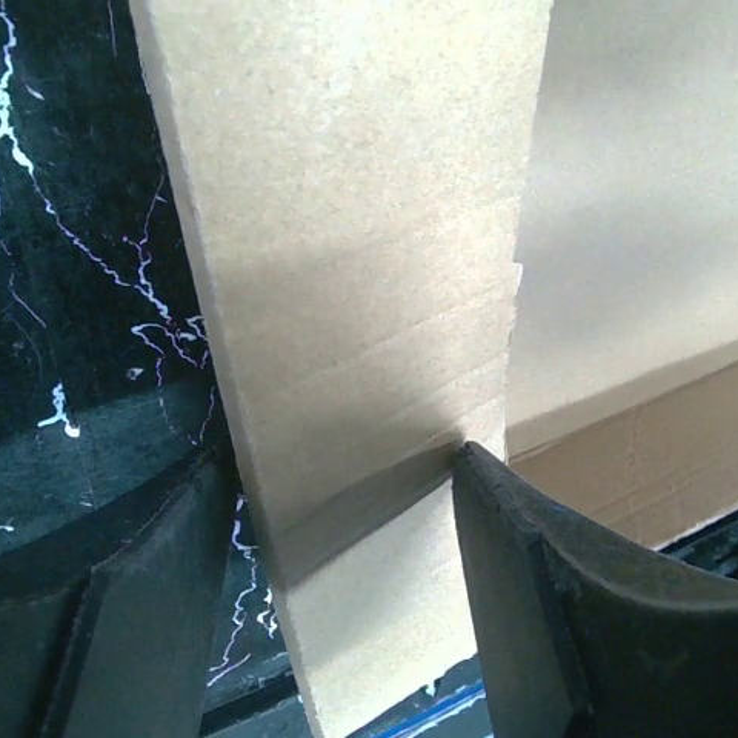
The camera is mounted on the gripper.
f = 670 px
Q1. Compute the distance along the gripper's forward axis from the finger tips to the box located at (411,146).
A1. approximately 0.7cm

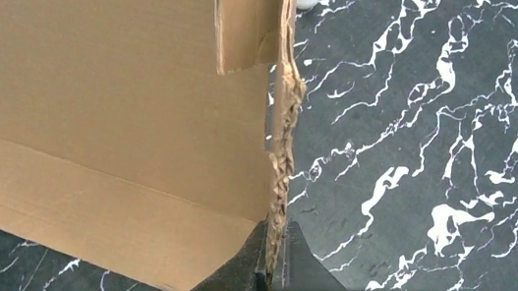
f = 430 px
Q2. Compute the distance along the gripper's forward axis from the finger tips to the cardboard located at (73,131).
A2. approximately 11.1cm

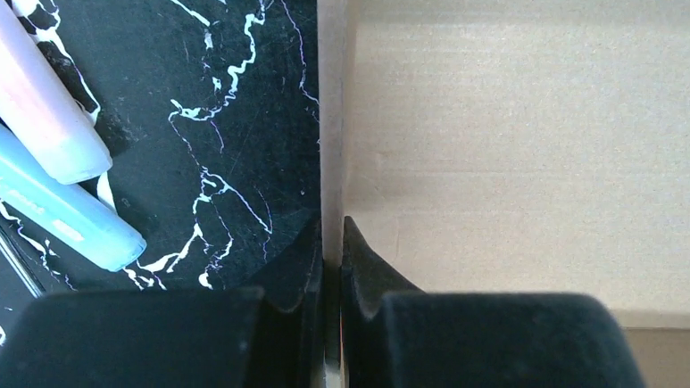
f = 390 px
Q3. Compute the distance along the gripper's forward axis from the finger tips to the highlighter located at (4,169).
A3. approximately 0.9cm

